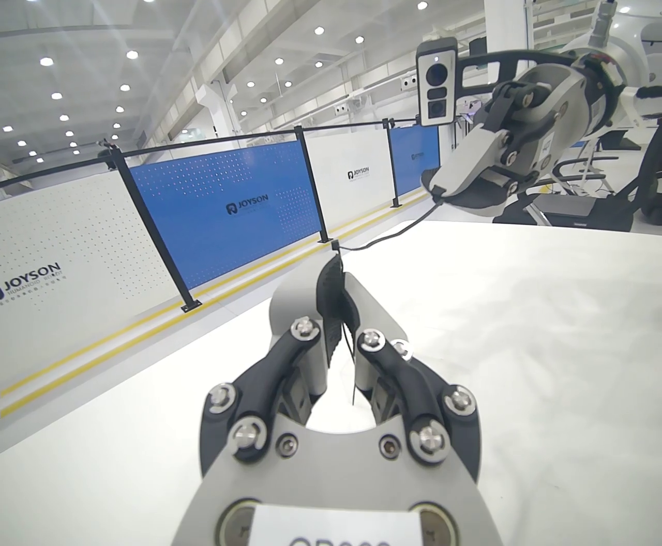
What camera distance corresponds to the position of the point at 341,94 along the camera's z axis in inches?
194.70

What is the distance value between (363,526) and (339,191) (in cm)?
294.5

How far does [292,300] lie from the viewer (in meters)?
0.108

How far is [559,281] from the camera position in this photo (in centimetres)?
35.1

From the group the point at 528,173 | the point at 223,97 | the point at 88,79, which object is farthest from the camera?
the point at 223,97

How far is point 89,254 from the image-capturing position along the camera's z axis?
4.817 feet

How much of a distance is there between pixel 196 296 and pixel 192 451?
2.013 meters

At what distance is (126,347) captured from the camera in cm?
160.2

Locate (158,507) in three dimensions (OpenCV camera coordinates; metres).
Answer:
(-0.151, 0.198, 0.189)

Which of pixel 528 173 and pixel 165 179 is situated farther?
pixel 165 179

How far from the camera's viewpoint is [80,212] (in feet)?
4.584

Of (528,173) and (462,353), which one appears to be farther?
(462,353)

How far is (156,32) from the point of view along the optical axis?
127.28 inches

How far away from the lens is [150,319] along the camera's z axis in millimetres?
1815

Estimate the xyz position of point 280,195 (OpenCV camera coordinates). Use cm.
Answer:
(-52.2, -72.8, 229.8)

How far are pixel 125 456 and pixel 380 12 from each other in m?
5.953

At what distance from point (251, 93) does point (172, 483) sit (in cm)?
652.4
